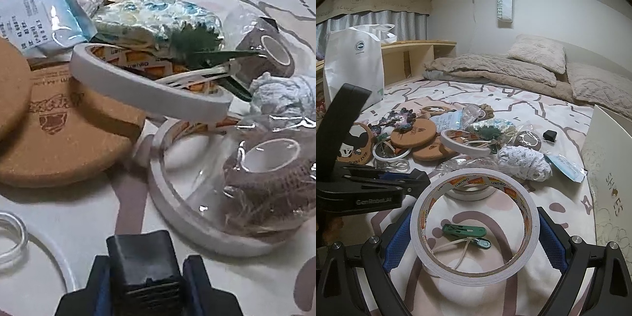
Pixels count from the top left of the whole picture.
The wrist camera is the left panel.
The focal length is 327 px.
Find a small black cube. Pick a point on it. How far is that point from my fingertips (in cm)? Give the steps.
Where the fingertips would meet: at (145, 268), depth ≈ 13.1 cm
Small black cube: at (145, 287), depth ≈ 10.2 cm
Forward = object depth - fingertip depth = 10.2 - 13.1 = -2.9 cm
Right of the fingertips ≈ 0.0 cm
Down from the fingertips ≈ -0.1 cm
Straight-line distance = √(forward² + right² + down²) = √((-2.9)² + 0.0² + (-0.1)²) = 2.9 cm
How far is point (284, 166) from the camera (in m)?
0.124
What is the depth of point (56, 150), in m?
0.139
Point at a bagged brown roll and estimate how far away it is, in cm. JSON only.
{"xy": [271, 180], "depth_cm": 12.3}
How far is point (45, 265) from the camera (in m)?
0.121
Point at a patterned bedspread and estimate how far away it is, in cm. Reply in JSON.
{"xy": [256, 265], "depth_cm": 13.9}
